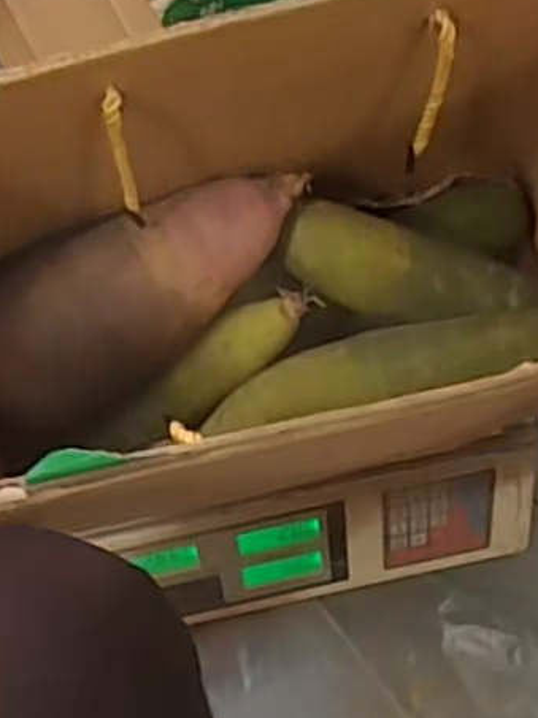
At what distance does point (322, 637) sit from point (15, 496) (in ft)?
1.30

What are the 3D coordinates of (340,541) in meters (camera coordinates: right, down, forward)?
(0.049, 0.127, 0.658)

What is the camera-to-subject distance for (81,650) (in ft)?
1.05

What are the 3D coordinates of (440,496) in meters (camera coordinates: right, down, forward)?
(0.116, 0.096, 0.657)

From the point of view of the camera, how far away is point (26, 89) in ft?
1.26

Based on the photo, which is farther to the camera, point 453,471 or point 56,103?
point 453,471

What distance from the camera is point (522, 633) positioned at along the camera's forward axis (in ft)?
2.29

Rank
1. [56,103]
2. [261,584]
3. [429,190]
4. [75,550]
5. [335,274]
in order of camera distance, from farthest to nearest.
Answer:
[261,584] > [429,190] > [335,274] > [56,103] > [75,550]

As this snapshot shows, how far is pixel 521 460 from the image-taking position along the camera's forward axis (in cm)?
65.4

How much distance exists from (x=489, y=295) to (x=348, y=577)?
0.756 feet

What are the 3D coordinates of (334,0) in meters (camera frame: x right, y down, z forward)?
(0.023, -0.130, 0.398)

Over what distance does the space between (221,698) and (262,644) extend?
0.05m

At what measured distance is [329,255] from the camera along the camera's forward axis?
1.720 ft

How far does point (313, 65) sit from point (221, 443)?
175 millimetres

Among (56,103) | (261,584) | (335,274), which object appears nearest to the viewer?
(56,103)

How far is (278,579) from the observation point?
2.186 ft

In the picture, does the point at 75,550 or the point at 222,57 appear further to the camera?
the point at 222,57

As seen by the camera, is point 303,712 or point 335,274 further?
point 303,712

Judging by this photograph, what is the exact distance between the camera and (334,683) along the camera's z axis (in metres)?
0.68

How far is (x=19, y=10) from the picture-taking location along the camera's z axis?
0.77m

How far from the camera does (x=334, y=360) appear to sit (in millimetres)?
514

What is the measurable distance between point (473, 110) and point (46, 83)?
237 millimetres

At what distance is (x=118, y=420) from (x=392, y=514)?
0.23 meters
